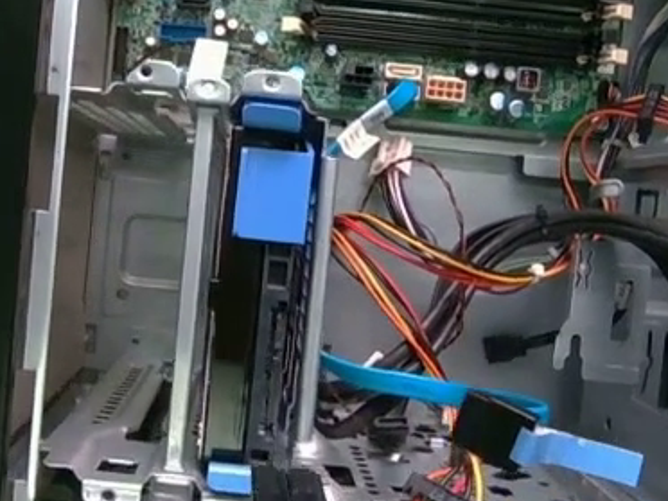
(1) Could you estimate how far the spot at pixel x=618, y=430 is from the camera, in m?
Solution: The camera is 0.346 m from the spot at pixel x=618, y=430.
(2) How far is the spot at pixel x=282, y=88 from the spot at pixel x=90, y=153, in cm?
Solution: Straight line: 16.7 cm.
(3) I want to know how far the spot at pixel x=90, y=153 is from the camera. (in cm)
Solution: The camera is 33.6 cm from the spot at pixel x=90, y=153.
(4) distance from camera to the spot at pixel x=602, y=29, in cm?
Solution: The depth is 35.1 cm.
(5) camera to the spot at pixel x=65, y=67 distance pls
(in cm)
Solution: Looks like 18.9 cm.
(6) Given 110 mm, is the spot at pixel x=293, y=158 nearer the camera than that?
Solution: No
